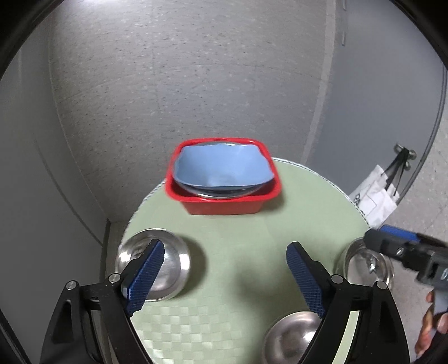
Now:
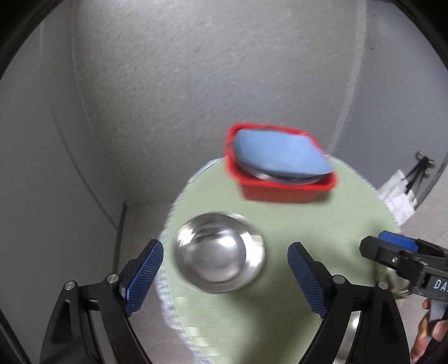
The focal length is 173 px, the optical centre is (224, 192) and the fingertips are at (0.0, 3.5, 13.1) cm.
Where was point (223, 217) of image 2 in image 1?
[155, 235]
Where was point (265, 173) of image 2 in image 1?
[200, 189]
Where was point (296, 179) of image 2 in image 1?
[234, 192]
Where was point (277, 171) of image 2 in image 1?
[212, 187]
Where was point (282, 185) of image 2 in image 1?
[219, 199]
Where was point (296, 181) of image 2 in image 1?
[234, 194]
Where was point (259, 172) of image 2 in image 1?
[195, 188]
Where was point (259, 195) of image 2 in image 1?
[202, 210]
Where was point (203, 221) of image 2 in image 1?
[137, 240]
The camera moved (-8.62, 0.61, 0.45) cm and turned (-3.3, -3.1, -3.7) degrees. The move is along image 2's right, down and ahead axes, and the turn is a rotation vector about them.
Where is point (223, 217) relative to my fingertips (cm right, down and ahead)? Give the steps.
Match in image 1: (155, 235)
Lens distortion: too large to triangulate
Depth ≈ 23.1 cm
Right of the camera = (x - centre x) × depth / focal length = (223 - 224) × 23.1 / 173 = -0.1 cm
Down from the camera = (y - centre y) × depth / focal length = (217 - 192) × 23.1 / 173 = 3.3 cm
From the fingertips = (right, down, depth) - fingertips = (-0.1, 3.3, 23.1) - (0.0, 3.5, 13.1) = (-0.1, -0.2, 10.0) cm
Between the fingers? no
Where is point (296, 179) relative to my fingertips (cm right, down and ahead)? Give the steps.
Match in image 1: (234, 192)
Lens distortion: too large to triangulate
Depth ≈ 28.8 cm
Right of the camera ≈ 12.8 cm
Down from the camera ≈ -2.3 cm
From the fingertips = (right, down, depth) - fingertips = (12.8, -2.3, 28.8) - (0.0, 3.5, 13.1) = (12.8, -5.8, 15.7) cm
Between the fingers? no
